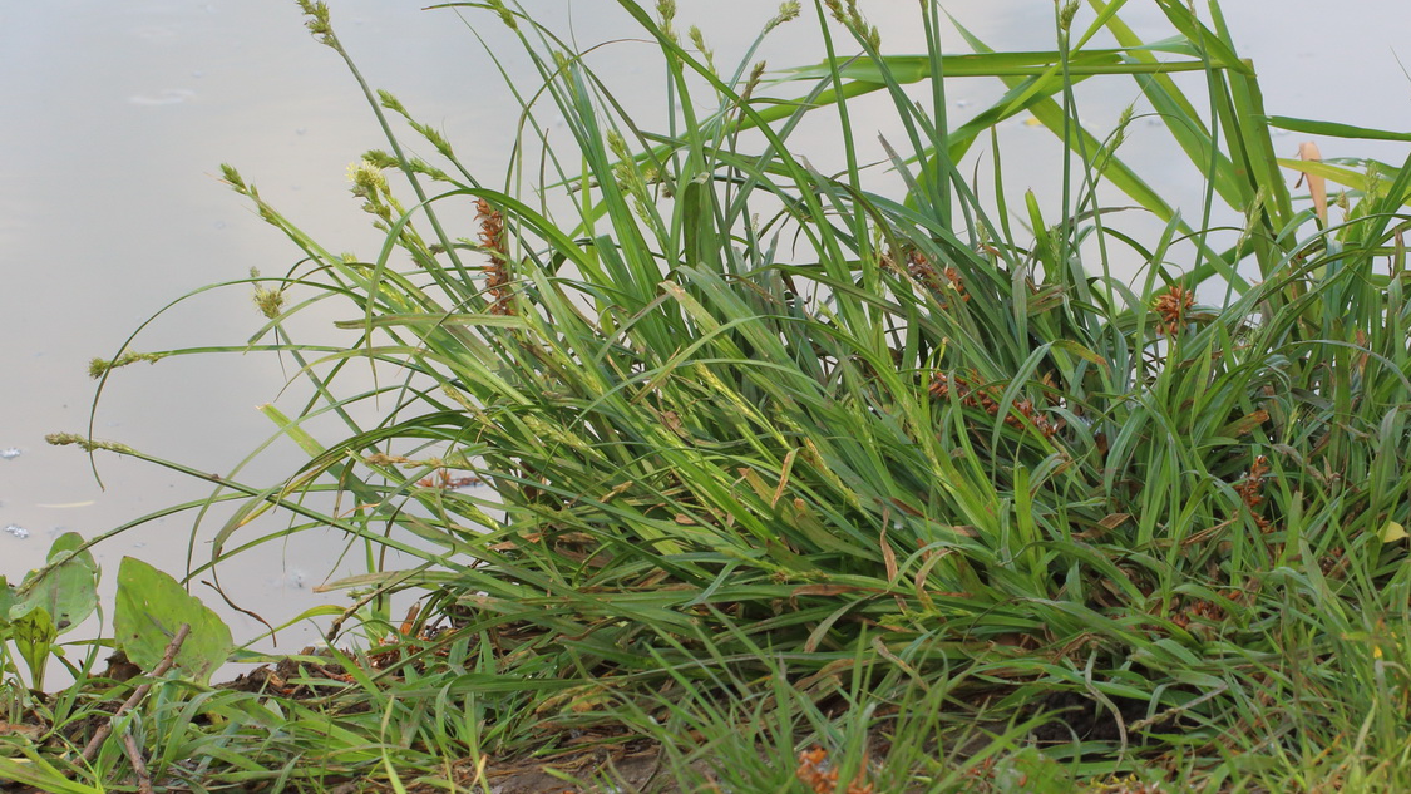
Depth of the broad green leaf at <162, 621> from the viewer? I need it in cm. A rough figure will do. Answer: The depth is 107 cm.
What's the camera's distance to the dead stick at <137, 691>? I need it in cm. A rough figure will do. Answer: Looks like 102 cm.
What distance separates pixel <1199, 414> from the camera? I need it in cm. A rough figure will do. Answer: About 105 cm from the camera.
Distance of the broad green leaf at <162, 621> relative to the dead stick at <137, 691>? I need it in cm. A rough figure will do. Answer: It's about 6 cm.
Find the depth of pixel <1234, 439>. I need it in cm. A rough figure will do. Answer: 106 cm or so.
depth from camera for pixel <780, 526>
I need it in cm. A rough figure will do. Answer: Roughly 100 cm.
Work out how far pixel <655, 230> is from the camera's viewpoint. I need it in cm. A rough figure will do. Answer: Roughly 112 cm from the viewpoint.
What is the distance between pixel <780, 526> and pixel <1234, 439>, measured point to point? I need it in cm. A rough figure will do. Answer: The distance is about 27 cm.
